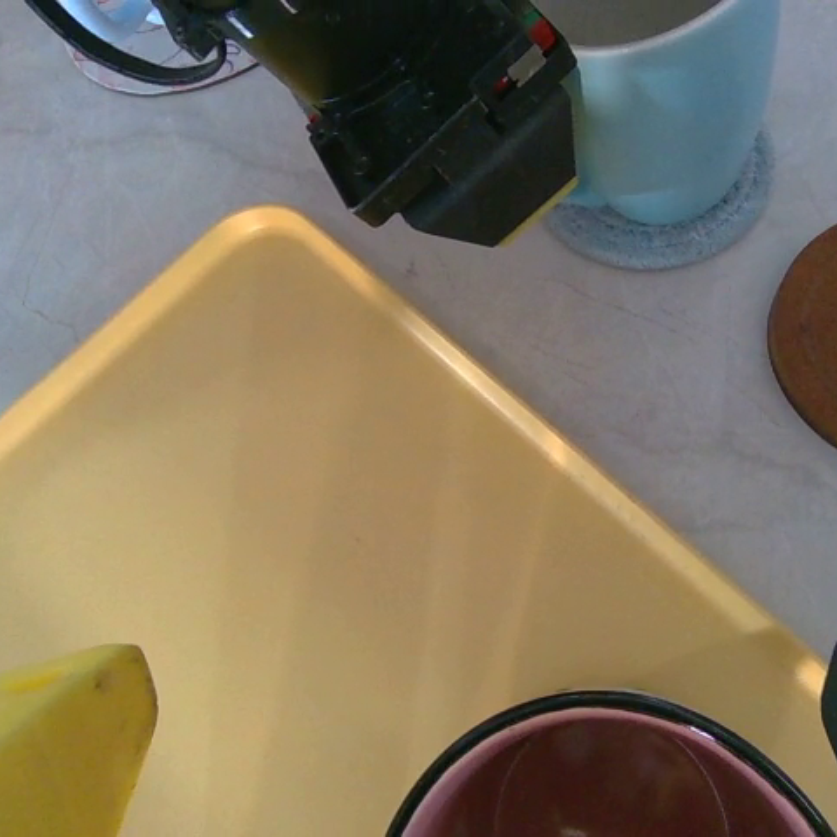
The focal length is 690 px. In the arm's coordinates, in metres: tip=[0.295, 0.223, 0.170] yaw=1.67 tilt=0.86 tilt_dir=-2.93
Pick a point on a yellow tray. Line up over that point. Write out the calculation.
Yellow tray: pixel (271, 487)
Spot straight below the gripper: (514, 686)
Gap right in the image ≈ -0.108 m
Gap up in the image ≈ 0.079 m
Image right, in the arm's axes = (cos(yaw), sin(yaw)) = (cos(1.67), sin(1.67)) = (-0.099, 0.995)
Image up, in the arm's axes = (-sin(yaw), cos(yaw)) = (-0.995, -0.099)
Move = gap right × image right + gap up × image up = -0.108 × (-0.099, 0.995) + 0.079 × (-0.995, -0.099) = (-0.068, -0.115) m
Goal = tip + move = (0.295, 0.223) + (-0.068, -0.115) = (0.227, 0.108) m
Length of the move = √((-0.068)² + (-0.115)²) = 0.134 m
Lined up before the move (within 0.02 m)? 0.134 ≥ 0.02, so no
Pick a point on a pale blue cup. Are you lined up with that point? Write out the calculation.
Pale blue cup: pixel (670, 91)
Spot straight below the gripper: (514, 686)
Gap right in the image ≈ 0.050 m
Gap up in the image ≈ 0.166 m
Image right, in the arm's axes = (cos(yaw), sin(yaw)) = (cos(1.67), sin(1.67)) = (-0.099, 0.995)
Image up, in the arm's axes = (-sin(yaw), cos(yaw)) = (-0.995, -0.099)
Move = gap right × image right + gap up × image up = 0.050 × (-0.099, 0.995) + 0.166 × (-0.995, -0.099) = (-0.170, 0.033) m
Goal = tip + move = (0.295, 0.223) + (-0.170, 0.033) = (0.125, 0.256) m
Length of the move = √((-0.170)² + 0.033²) = 0.173 m
Lined up (within 0.02 m)? 0.173 ≥ 0.02, so no
